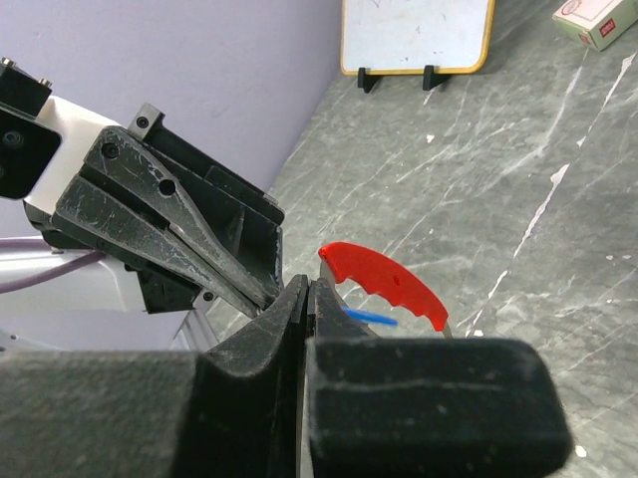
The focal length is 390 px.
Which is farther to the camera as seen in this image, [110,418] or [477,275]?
[477,275]

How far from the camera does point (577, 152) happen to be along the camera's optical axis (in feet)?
1.168

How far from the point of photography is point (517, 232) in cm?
36.7

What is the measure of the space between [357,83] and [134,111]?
363mm

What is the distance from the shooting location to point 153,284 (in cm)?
23.2

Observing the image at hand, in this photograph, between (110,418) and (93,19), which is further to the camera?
(93,19)

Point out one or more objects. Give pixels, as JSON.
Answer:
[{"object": "thin blue key", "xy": [368, 316]}]

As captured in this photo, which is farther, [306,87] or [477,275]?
[306,87]

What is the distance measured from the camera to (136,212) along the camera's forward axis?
0.185 metres

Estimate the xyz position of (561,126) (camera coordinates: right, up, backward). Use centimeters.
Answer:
(22.9, 10.6, -37.8)

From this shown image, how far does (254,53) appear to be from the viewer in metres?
0.696

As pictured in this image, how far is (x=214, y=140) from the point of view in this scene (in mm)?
710

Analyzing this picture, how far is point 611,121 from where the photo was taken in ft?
1.133

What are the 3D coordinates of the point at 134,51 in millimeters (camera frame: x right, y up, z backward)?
(-299, 288, -604)

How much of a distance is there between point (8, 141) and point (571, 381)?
0.379 metres

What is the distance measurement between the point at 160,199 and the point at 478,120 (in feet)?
1.288

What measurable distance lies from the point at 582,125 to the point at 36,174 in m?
0.426

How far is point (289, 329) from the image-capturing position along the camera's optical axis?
0.091m
